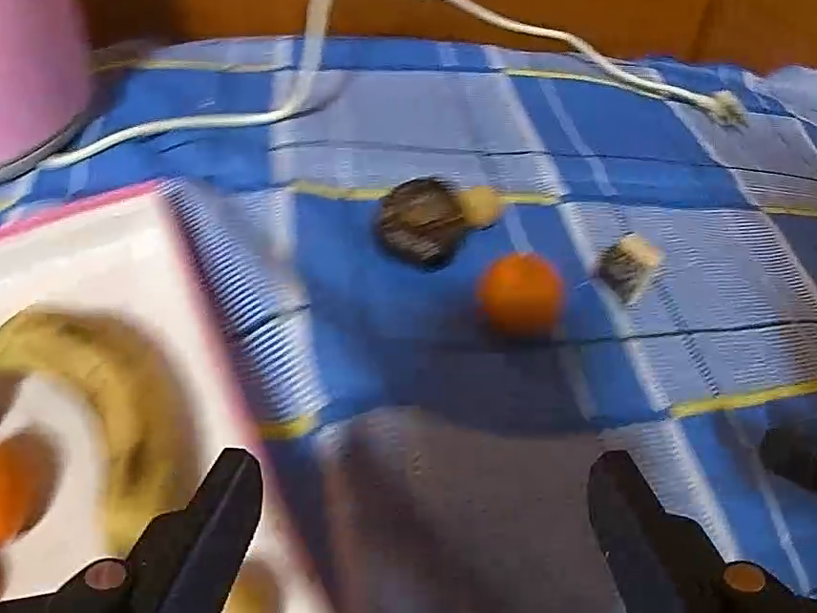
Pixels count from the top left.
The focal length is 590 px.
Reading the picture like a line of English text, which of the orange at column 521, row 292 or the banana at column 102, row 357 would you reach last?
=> The orange.
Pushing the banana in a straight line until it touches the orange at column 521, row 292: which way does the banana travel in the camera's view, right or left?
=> Right.
